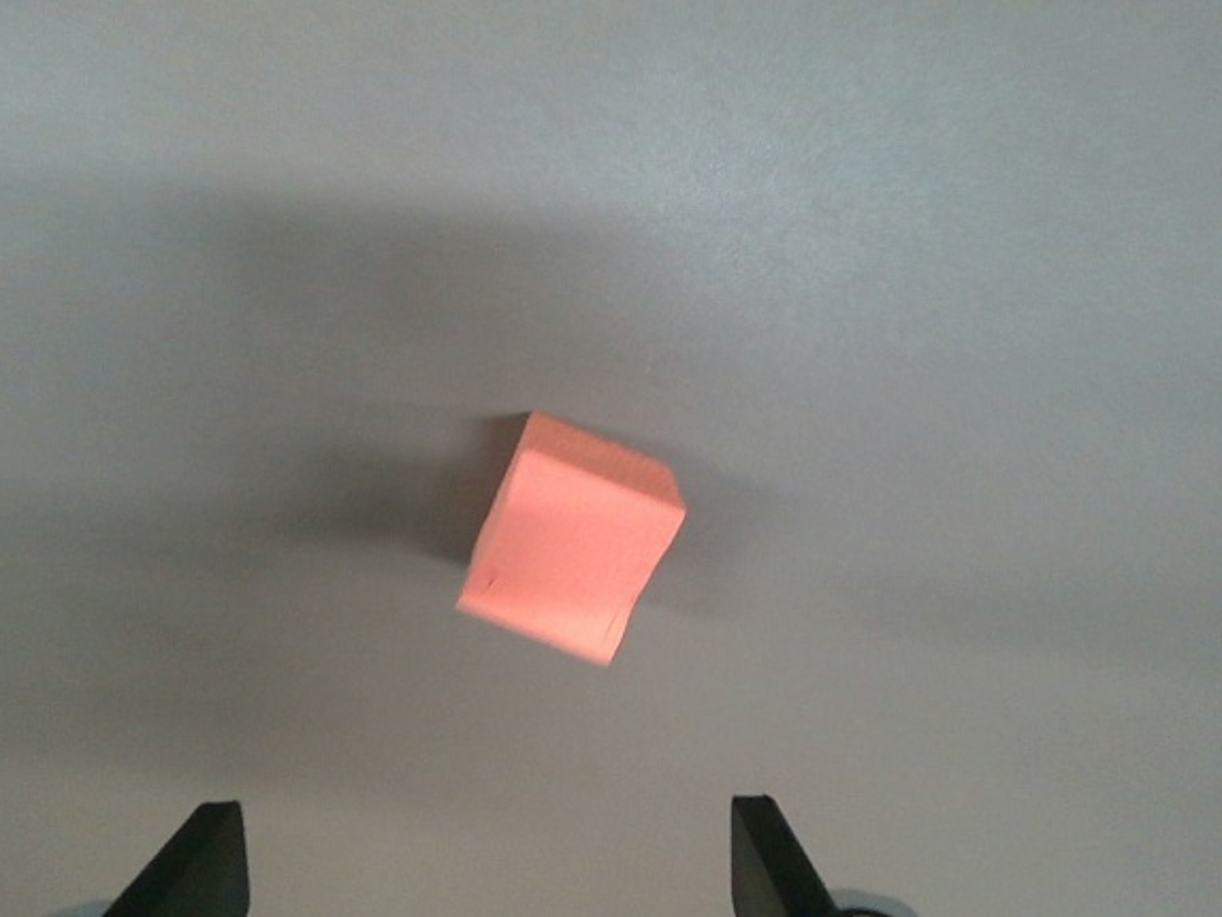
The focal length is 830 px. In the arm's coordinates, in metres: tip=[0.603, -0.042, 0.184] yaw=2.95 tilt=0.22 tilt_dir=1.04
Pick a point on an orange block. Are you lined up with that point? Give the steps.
Orange block: at (572, 540)
Going straight down, the gripper lands at: (537, 565)
Gap right in the image: about 0.013 m
Gap up in the image: about 0.010 m
Image right, in the arm's axes = (cos(yaw), sin(yaw)) = (cos(2.95), sin(2.95)) = (-0.982, 0.190)
Image up, in the arm's axes = (-sin(yaw), cos(yaw)) = (-0.190, -0.982)
Move = gap right * image right + gap up * image up = 0.013 * (-0.982, 0.190) + 0.010 * (-0.190, -0.982) = (-0.015, -0.007) m
New position = tip + move = (0.603, -0.042) + (-0.015, -0.007) = (0.588, -0.049) m
Distance to move = sqrt((-0.015)^2 + (-0.007)^2) = 0.017 m
Lined up (within 0.02 m)? 0.017 < 0.02, so yes
